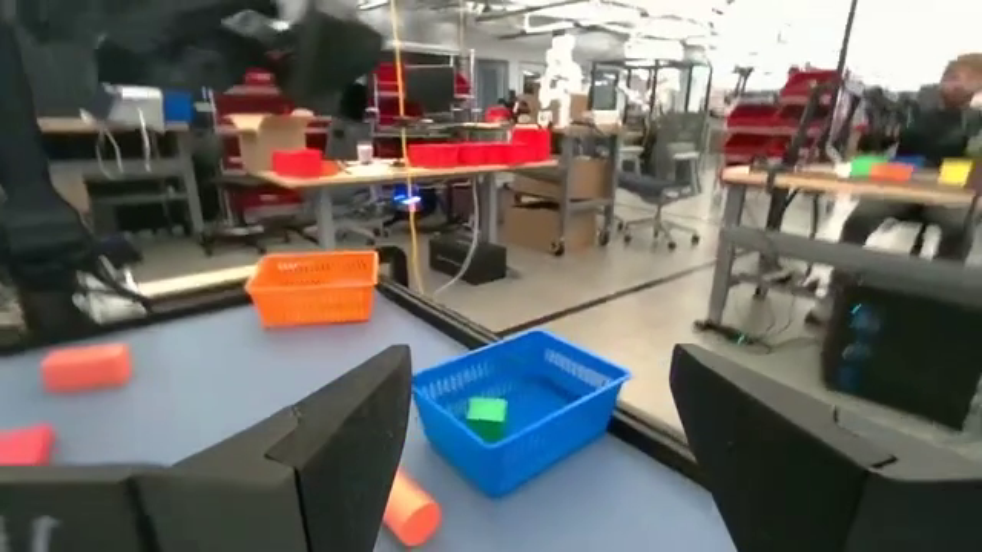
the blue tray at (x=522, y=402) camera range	17.6 in
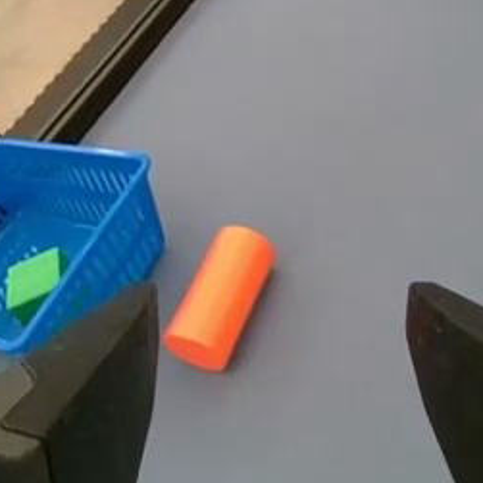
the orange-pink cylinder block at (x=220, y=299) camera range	10.7 in
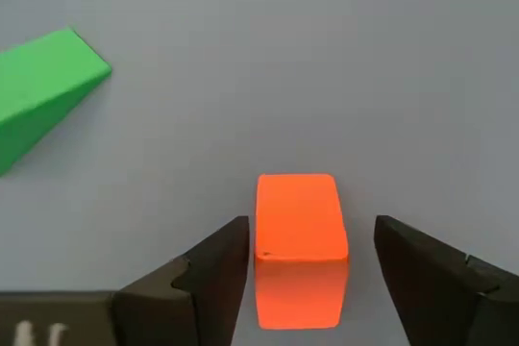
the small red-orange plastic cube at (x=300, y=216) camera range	3.9 in
